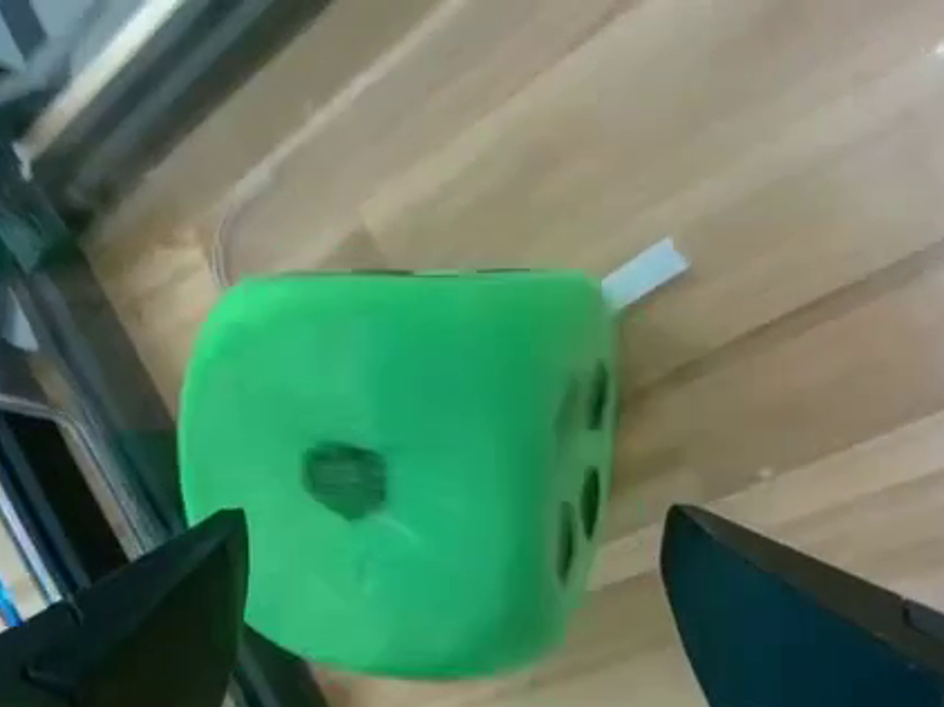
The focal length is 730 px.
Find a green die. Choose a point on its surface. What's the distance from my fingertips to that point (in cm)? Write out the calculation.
Where the fingertips would meet: pixel (460, 536), depth ~ 11.0 cm
Green die: pixel (399, 417), depth ~ 12.9 cm
Ahead = object depth - fingertip depth = 12.9 - 11.0 = 1.9 cm
Right of the fingertips ~ -0.9 cm
Down from the fingertips ~ -1.8 cm
Distance = sqrt(ahead**2 + right**2 + down**2) = sqrt(1.9**2 + (-0.9)**2 + (-1.8)**2) = 2.8 cm
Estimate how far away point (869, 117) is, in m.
0.158
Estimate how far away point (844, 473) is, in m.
0.176
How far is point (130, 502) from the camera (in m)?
0.272
